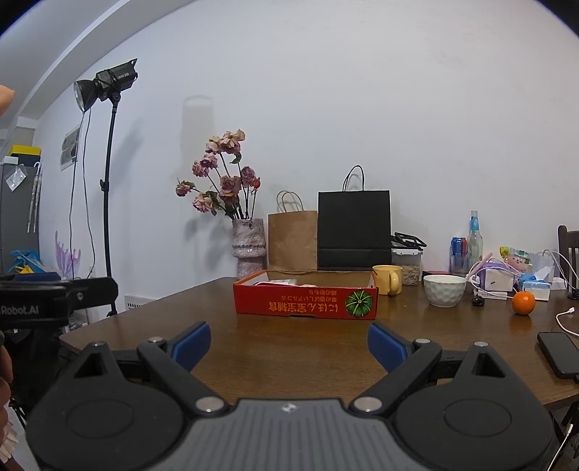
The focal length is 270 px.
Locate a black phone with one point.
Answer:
(559, 354)

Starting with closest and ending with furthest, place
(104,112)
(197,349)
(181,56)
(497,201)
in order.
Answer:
(197,349) < (497,201) < (181,56) < (104,112)

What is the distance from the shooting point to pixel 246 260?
1.03m

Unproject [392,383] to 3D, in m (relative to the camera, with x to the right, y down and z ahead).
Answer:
(0.028, 0.033, 0.064)

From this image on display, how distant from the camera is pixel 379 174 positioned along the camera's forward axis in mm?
952

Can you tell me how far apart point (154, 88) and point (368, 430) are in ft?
5.91

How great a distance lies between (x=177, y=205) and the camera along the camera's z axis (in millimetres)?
1236

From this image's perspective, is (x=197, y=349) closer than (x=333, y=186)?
Yes

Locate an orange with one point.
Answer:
(523,303)

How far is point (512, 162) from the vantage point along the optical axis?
76.1cm

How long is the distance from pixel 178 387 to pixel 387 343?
85 mm

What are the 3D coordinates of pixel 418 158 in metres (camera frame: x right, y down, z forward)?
(0.490, -0.394, 0.895)

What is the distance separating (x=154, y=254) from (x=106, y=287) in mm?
1311

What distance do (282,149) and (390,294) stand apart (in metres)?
0.72

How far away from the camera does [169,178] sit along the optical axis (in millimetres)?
1236

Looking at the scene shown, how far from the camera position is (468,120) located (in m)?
0.80

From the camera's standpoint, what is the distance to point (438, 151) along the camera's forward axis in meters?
0.86

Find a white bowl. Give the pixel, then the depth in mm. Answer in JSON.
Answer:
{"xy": [444, 290], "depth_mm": 574}

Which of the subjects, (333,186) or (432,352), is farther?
(333,186)

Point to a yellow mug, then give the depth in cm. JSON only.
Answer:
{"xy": [388, 284], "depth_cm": 75.0}

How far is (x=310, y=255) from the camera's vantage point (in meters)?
0.98
